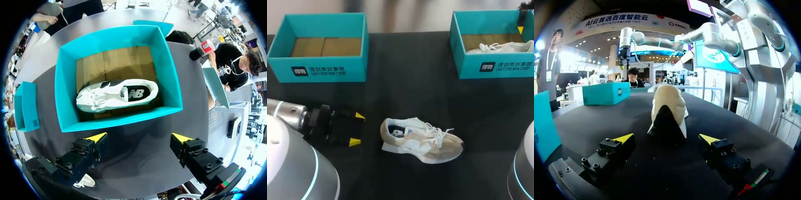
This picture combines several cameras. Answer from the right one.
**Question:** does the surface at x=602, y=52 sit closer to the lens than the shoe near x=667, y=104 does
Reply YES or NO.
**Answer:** NO

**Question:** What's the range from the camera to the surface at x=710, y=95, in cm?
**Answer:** Looks like 302.9 cm.

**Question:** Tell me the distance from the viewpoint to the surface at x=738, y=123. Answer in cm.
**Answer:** About 23.6 cm.

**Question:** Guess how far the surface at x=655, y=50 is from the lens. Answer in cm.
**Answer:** Roughly 627.1 cm.

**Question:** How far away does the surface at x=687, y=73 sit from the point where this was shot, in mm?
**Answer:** Roughly 3123 mm from the viewpoint.

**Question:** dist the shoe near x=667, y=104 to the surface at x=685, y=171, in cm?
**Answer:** Best guess: 12.6 cm.

